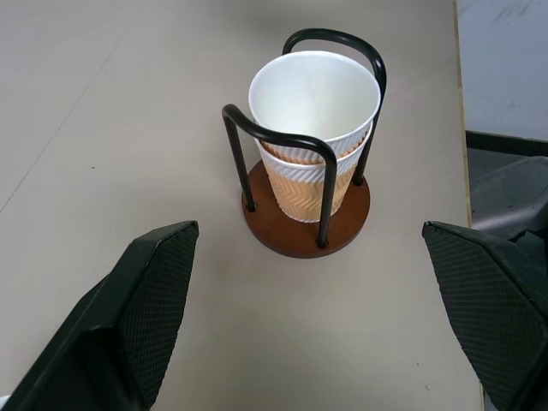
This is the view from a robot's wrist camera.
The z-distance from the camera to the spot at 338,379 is 21.5 cm.
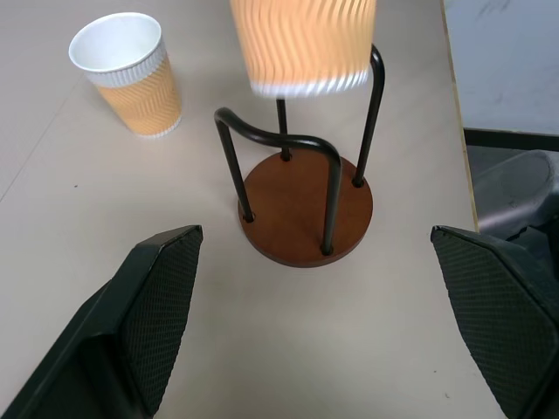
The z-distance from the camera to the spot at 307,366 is 21.5 cm.
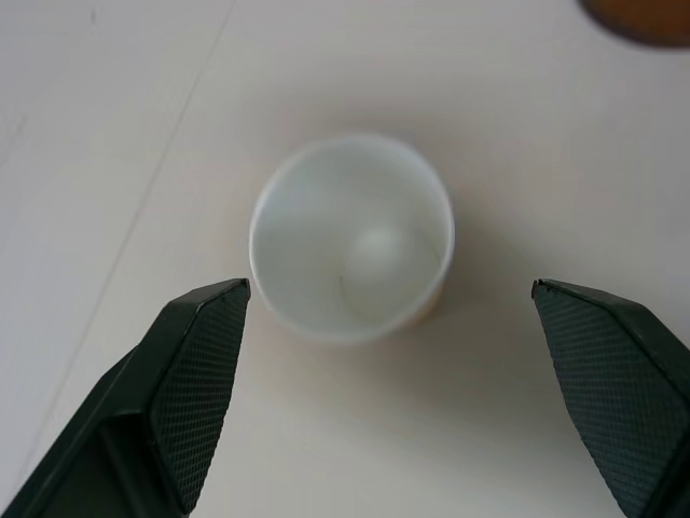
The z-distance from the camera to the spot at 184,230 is 27.2 cm.
